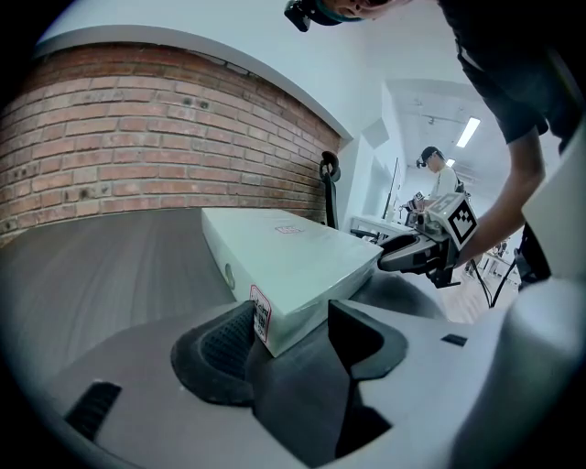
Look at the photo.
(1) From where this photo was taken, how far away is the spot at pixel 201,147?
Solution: approx. 18.1in
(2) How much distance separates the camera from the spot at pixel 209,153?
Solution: approx. 19.3in
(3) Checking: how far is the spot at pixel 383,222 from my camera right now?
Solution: approx. 47.7in
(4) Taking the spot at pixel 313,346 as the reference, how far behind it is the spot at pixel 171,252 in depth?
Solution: approx. 3.5in
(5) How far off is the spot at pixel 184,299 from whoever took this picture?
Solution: approx. 5.1in
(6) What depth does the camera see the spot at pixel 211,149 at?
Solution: approx. 19.2in
